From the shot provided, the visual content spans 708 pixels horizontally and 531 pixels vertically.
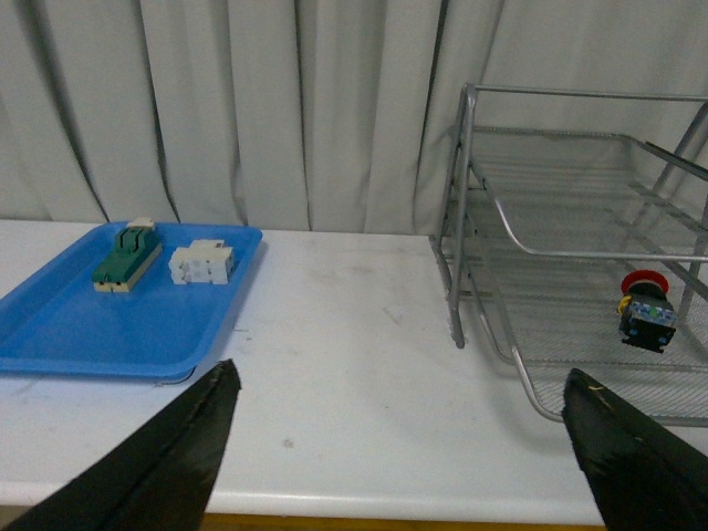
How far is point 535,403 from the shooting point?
326mm

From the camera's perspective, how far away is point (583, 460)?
9.0cm

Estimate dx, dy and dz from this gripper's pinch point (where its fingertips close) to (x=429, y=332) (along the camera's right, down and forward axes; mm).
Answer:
(82, 50, 425)

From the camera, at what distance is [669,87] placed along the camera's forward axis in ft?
1.967

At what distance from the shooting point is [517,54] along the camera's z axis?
1.906 feet

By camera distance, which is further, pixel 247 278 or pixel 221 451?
pixel 247 278

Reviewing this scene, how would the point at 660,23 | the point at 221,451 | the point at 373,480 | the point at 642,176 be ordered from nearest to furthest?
the point at 221,451
the point at 373,480
the point at 660,23
the point at 642,176

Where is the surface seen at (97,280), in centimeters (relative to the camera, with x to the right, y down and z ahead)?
(-33.5, 1.1, 57.4)

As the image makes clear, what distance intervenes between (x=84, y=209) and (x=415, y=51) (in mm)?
585

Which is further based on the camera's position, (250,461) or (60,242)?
(60,242)

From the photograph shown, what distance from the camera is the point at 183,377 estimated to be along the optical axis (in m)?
0.444

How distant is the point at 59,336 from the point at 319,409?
32.3 cm

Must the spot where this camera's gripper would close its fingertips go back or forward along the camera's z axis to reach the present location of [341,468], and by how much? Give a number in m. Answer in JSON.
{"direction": "forward", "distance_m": 0.267}

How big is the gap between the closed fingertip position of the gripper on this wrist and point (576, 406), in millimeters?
40

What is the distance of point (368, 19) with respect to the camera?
569 millimetres

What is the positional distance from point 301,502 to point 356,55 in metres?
0.536

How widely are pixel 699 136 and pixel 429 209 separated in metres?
0.363

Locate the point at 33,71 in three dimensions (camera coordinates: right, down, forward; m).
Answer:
(-0.443, -0.278, 0.606)

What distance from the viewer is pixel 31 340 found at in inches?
19.70

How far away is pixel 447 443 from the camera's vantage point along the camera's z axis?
1.292 feet

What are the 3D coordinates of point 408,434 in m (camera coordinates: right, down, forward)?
(0.050, 0.147, 0.401)

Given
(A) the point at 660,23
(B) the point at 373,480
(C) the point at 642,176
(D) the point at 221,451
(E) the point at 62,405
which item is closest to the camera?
(D) the point at 221,451

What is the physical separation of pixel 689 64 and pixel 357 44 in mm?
443

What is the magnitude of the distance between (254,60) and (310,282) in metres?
0.309

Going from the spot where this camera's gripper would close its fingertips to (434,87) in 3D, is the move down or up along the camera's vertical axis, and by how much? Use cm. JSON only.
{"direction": "up", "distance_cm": 27.6}

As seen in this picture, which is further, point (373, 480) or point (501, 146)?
point (501, 146)

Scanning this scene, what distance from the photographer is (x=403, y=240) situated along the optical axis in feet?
2.429
